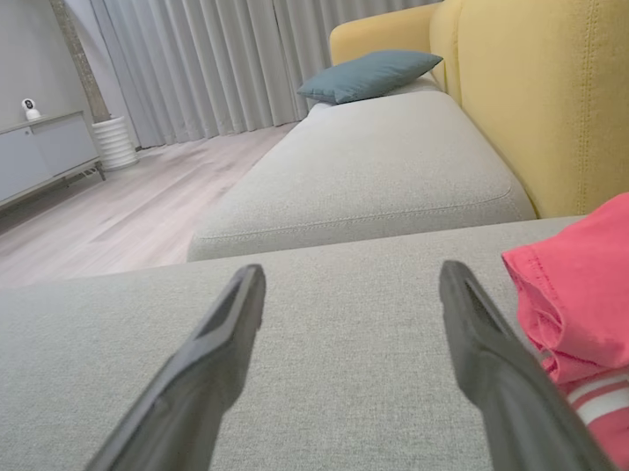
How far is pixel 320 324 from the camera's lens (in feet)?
1.064

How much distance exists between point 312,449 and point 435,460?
0.211 feet

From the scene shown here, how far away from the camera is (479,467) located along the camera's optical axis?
0.196 m

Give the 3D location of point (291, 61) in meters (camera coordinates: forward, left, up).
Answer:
(3.726, 0.190, 1.485)

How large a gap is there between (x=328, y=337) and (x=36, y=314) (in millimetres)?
357

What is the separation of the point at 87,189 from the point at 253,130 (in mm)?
1500

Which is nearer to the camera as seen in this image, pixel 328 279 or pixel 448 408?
pixel 448 408

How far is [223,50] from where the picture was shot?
149.03 inches

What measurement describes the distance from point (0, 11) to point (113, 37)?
1077mm

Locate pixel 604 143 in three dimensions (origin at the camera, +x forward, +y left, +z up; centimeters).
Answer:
(49.1, -34.7, 11.0)

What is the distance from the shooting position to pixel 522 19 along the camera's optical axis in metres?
0.640

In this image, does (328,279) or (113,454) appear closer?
(113,454)

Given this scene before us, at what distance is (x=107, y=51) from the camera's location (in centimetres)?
395.4

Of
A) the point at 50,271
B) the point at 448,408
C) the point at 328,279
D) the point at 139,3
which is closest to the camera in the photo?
the point at 448,408

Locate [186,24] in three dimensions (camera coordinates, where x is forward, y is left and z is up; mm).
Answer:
(3744, 1070, 1785)

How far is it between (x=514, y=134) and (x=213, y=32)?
358.0 cm

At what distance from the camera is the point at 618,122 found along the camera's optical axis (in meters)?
0.475

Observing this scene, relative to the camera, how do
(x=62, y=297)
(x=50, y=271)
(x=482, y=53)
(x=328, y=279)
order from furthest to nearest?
1. (x=50, y=271)
2. (x=482, y=53)
3. (x=62, y=297)
4. (x=328, y=279)

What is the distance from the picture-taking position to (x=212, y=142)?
380.5cm

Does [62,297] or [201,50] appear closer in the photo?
[62,297]

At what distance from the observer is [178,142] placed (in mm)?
4210

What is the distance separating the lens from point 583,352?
182 millimetres

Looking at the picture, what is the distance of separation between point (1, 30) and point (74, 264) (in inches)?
85.25
